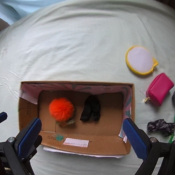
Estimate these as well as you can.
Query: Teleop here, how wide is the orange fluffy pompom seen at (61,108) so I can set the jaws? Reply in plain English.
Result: About 6.2 cm across.
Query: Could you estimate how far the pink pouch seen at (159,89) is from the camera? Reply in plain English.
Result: 19.8 cm, roughly.
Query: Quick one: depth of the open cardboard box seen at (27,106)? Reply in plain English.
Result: Approximately 25.3 cm.
